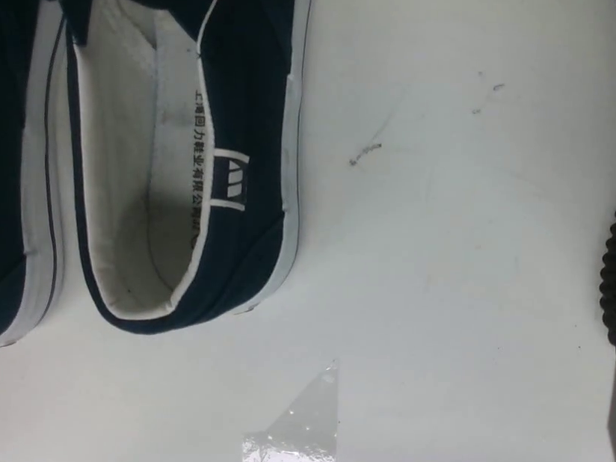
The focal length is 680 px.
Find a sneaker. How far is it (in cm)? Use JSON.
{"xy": [187, 21], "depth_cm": 25.2}
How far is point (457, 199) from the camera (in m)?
0.303
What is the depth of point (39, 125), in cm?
31.9
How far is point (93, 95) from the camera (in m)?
0.265
